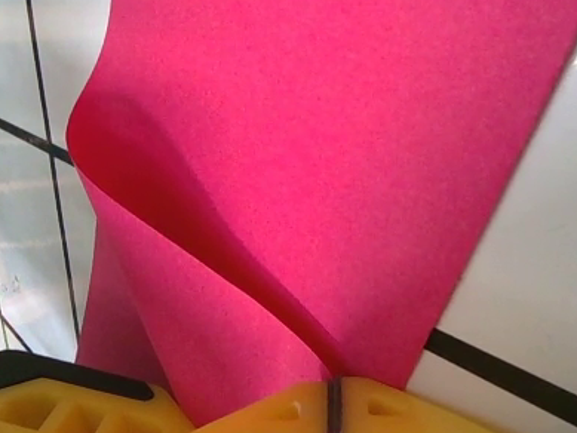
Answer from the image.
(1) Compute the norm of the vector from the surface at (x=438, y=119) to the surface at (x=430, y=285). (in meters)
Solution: 0.022
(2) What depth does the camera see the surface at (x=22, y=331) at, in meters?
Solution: 0.258
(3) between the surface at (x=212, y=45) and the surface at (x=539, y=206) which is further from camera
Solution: surface at (x=212, y=45)
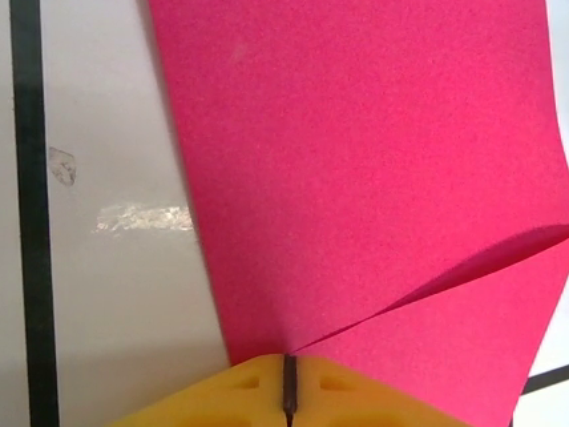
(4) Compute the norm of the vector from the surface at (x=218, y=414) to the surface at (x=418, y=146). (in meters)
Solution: 0.065
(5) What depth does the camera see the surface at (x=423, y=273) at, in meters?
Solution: 0.110
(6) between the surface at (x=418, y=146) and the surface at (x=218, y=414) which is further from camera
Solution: surface at (x=418, y=146)
